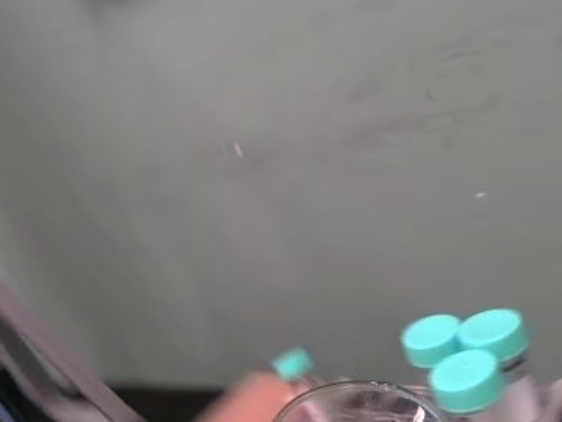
Is pixel (387, 189) nearer the camera than pixel (160, 203), or is it the reverse? Answer in a sentence. Answer: That's pixel (387, 189).
What's nearer the camera in this picture, pixel (553, 44) or pixel (188, 288)? Answer in a sentence. Answer: Pixel (553, 44) sits closer.
Is pixel (530, 159) nearer than 300mm to the camera or not? Write 1 for yes and 0 for no. Answer: 0
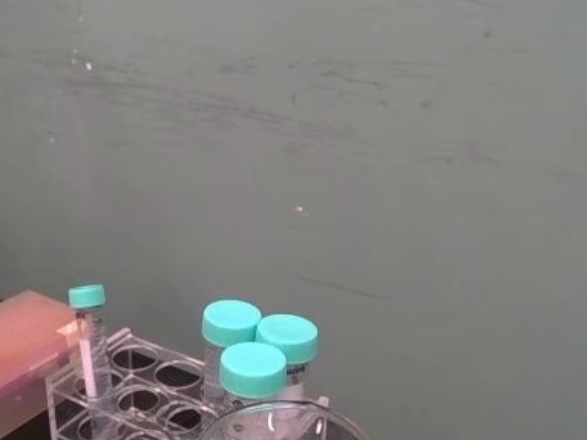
Is pixel (527, 78) nearer the camera than pixel (92, 121), or is it the reverse? Answer in a sentence. Answer: That's pixel (527, 78).
What's nearer the camera in this picture, pixel (131, 250) or pixel (134, 408)? Answer in a sentence. Answer: Pixel (134, 408) sits closer.
Is pixel (310, 158) nearer than 1400mm to the camera or not? Write 1 for yes and 0 for no. Answer: 1
